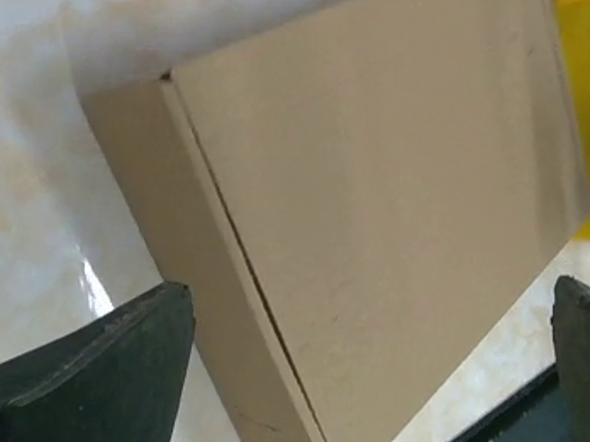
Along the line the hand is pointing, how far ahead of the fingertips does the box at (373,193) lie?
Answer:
4.2 in
